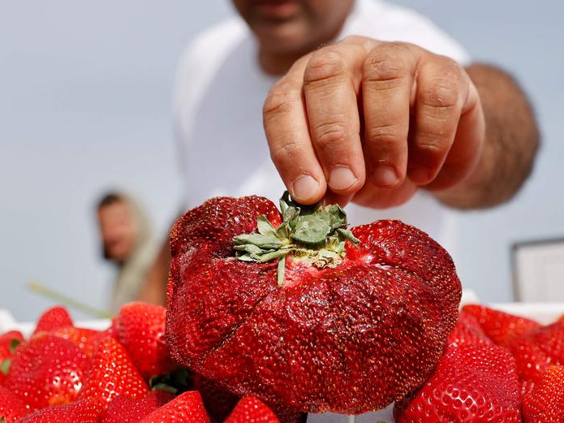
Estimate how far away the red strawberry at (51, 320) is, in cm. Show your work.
Endpoints: (33, 331), (74, 326)
True span ~ 2.2 cm
Span in pixels = sqrt((74 - 33)**2 + (331 - 326)**2) = 41 px
Focal length ~ 630 px
Distance = focal length * true span / span in pixels = 630 * 2.2 / 41 = 33.8 cm
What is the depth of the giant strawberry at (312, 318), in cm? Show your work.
Endpoints: (165, 302), (460, 302)
True span ~ 9.6 cm
Span in pixels = 460 - 165 = 295 px
Distance = focal length * true span / span in pixels = 630 * 9.6 / 295 = 20.5 cm
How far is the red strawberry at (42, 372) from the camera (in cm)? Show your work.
Endpoints: (8, 371), (87, 371)
True span ~ 3.5 cm
Span in pixels = 87 - 8 = 79 px
Distance = focal length * true span / span in pixels = 630 * 3.5 / 79 = 27.9 cm
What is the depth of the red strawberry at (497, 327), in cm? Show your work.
Endpoints: (464, 305), (540, 327)
True span ~ 3.9 cm
Span in pixels = sqrt((540 - 464)**2 + (327 - 305)**2) = 79 px
Distance = focal length * true span / span in pixels = 630 * 3.9 / 79 = 31.1 cm
